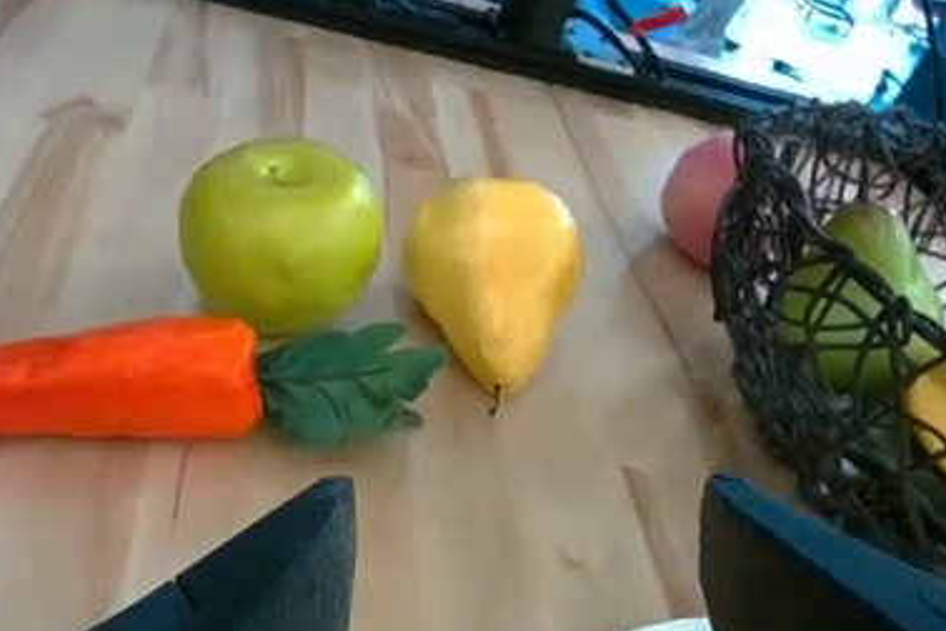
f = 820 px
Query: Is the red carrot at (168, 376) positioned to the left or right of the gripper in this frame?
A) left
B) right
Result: A
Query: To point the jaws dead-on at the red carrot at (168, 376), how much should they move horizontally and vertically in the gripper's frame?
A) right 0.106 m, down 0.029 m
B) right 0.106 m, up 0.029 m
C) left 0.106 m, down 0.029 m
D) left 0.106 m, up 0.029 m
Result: C
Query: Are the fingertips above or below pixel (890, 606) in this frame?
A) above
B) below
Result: A
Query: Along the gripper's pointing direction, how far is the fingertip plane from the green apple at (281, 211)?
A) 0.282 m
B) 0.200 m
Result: B
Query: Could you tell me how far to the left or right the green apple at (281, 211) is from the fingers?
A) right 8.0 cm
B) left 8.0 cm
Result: B
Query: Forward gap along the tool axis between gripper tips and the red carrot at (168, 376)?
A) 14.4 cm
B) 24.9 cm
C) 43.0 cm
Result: A
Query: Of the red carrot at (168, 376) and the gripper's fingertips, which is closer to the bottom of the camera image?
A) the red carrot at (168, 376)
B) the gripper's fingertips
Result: B
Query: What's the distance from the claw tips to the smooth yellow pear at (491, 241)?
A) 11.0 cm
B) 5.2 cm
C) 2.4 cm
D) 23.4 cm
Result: D
